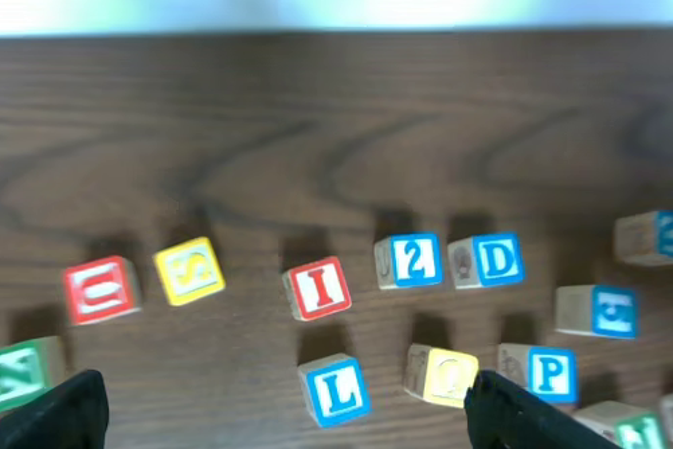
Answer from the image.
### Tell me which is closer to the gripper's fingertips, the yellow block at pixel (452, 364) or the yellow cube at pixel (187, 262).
the yellow cube

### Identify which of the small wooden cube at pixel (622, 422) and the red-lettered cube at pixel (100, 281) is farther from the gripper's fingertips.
the small wooden cube

